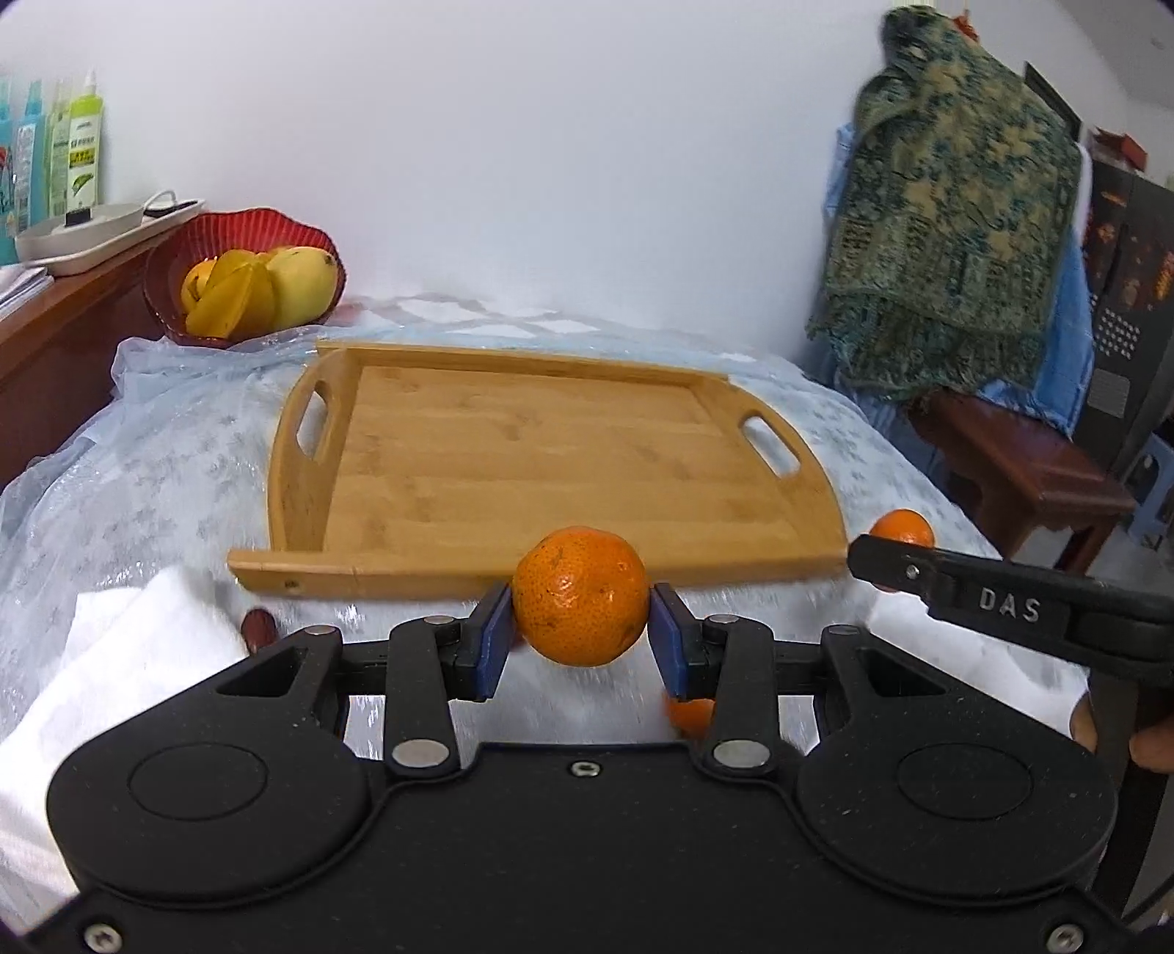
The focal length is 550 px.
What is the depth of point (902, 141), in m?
0.634
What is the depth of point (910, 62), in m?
0.555
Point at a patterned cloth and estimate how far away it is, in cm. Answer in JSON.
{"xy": [955, 210], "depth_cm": 66.7}
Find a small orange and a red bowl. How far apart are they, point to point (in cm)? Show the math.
Small orange: pixel (580, 588), depth ≈ 13.5 cm
Red bowl: pixel (254, 230), depth ≈ 49.7 cm
Difference across the image ≈ 47.3 cm
Depth difference = 49.7 - 13.5 = 36.2 cm
Distance = sqrt(difference across the image^2 + depth difference^2) = sqrt(47.3^2 + 36.2^2) = 59.6 cm
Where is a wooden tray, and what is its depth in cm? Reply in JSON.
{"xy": [450, 459], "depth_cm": 35.0}
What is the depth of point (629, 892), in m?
0.040
